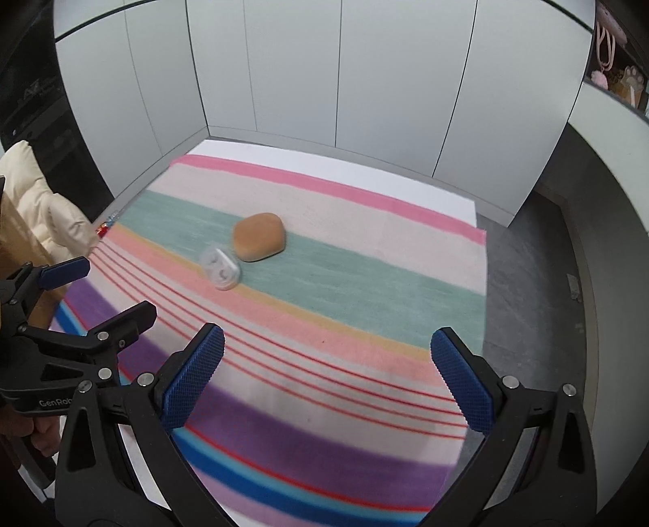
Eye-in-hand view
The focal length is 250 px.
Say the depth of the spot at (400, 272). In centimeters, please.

approx. 27.0 centimeters

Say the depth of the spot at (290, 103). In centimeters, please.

approx. 100.5 centimeters

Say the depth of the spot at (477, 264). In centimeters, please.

approx. 27.7 centimeters

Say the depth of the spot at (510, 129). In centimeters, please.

approx. 64.5 centimeters

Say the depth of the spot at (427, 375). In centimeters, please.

approx. 20.3 centimeters

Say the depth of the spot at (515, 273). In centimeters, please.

approx. 80.4 centimeters

